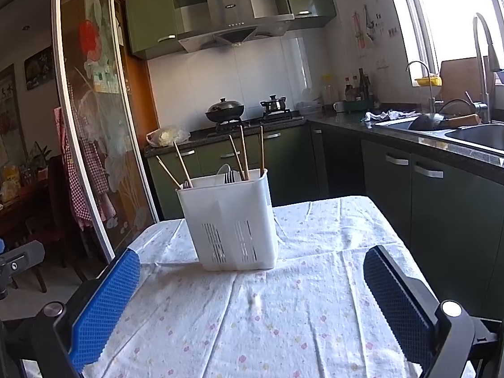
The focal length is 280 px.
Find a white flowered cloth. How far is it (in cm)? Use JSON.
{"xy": [286, 361], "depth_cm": 25.1}
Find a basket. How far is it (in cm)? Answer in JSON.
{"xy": [229, 220], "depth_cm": 42.2}
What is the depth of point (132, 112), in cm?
200.0
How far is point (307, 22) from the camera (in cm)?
212.6
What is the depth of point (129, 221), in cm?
159.0
